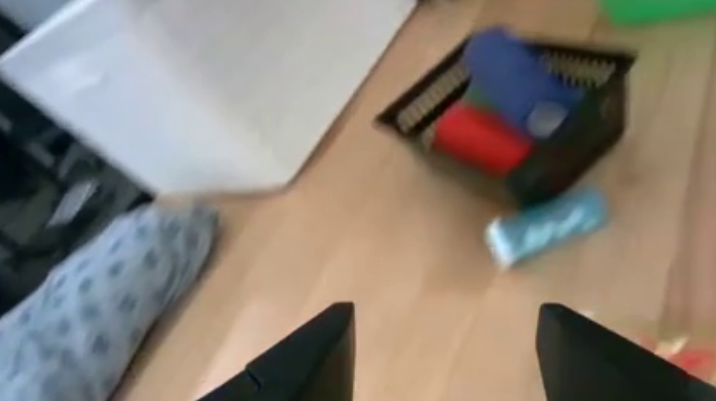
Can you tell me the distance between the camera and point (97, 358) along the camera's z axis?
42.4 centimetres

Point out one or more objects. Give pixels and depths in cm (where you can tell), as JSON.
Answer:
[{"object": "red roll", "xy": [479, 137], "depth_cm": 34.2}, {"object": "black mesh tray", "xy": [564, 159]}, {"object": "blue roll", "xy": [522, 76], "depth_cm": 33.1}]

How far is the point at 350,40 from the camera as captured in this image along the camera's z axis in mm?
582

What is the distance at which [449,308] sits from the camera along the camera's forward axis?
12.52 inches

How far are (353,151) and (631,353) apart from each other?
0.433 m

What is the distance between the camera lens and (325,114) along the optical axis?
21.93 inches

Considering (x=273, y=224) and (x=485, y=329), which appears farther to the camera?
(x=273, y=224)

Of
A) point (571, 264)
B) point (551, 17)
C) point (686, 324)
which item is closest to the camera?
point (686, 324)

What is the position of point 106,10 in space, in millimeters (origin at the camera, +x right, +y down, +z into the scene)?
(-180, -136, 407)

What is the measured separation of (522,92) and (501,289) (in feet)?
0.396

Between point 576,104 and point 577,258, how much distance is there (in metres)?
0.088

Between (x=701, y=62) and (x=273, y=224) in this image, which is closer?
(x=701, y=62)

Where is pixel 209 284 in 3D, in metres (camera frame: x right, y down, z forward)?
(-0.126, 0.073, 0.467)

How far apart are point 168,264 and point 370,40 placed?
0.319 m

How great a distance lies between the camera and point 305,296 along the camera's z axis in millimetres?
394

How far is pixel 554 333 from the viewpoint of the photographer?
92mm

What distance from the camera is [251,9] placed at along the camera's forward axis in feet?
1.586

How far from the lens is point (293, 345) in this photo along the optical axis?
84 mm
